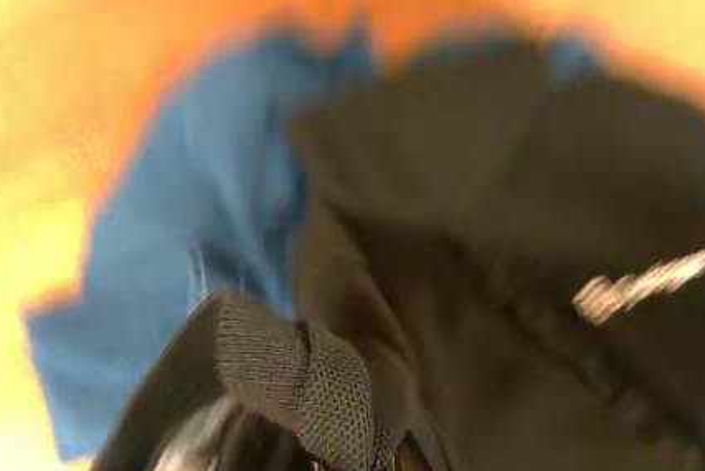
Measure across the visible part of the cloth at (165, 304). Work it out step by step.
Physical span ≈ 25.6 cm
Edge pixels: (67, 459), (327, 54)
Span in pixels = sqrt((327 - 67)^2 + (459 - 54)^2) = 481 px
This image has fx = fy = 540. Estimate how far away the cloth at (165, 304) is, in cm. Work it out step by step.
Depth = focal length * physical span / span in pixels = 540 * 25.6 / 481 = 28.7 cm
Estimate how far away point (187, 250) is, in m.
0.280
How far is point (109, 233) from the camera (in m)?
0.284
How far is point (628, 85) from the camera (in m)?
0.329
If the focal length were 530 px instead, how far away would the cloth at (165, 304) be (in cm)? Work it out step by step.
Depth = focal length * physical span / span in pixels = 530 * 25.6 / 481 = 28.2 cm
